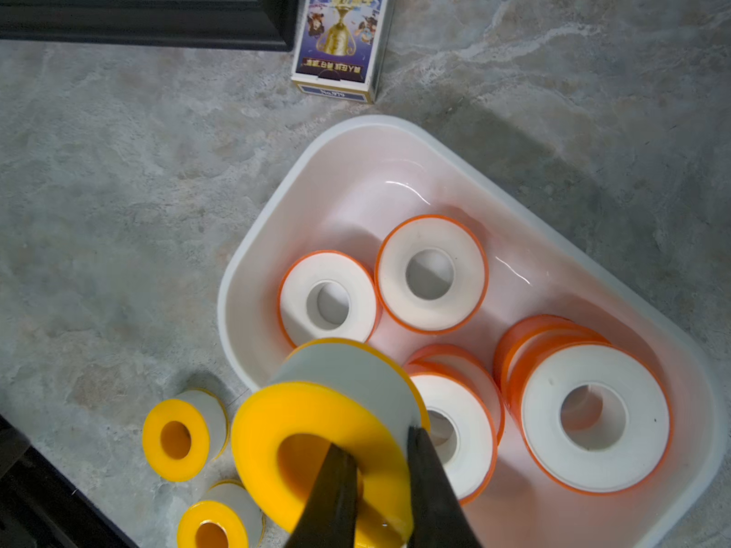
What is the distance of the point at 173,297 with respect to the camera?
0.858ft

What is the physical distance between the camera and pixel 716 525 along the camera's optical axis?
190 millimetres

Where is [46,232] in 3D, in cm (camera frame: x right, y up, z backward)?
(-28.5, 3.5, -28.4)

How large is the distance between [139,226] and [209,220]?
67 mm

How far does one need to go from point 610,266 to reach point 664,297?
37 mm

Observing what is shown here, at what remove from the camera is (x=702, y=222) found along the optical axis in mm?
189

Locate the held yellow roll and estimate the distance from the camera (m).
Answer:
(324, 416), 0.073 m

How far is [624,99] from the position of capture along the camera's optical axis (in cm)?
19.5

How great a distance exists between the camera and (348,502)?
0.224ft

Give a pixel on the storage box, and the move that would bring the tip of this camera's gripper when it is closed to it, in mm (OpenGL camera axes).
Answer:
[358,124], offset (-7, 125, -71)

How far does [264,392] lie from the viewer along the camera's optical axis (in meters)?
0.076

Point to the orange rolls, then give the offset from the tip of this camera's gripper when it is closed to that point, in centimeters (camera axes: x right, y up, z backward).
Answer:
(431,275), offset (4.4, 4.9, -12.2)

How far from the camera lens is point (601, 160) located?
19.9 centimetres

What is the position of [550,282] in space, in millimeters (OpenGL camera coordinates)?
(118, -5, -194)

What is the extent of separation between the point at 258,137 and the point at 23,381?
0.993 ft

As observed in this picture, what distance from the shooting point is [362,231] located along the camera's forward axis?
225mm

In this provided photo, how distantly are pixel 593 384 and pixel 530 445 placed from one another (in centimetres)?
4.3

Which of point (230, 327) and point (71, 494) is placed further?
point (71, 494)

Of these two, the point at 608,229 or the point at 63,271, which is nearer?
the point at 608,229

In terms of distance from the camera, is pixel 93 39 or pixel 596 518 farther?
pixel 93 39
